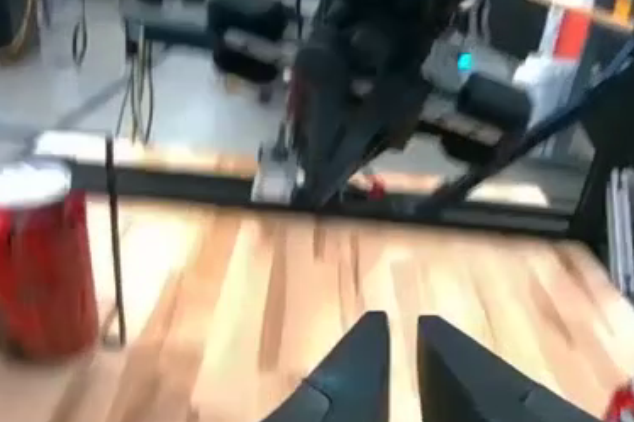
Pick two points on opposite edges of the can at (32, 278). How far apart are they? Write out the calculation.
True size ~ 12.7 cm
Edge pixels: (20, 161), (41, 360)
Apparent size = sqrt((41 - 20)**2 + (360 - 161)**2) = 200 px
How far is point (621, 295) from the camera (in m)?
0.631
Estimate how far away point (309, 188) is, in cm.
28.3
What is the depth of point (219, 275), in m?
0.561
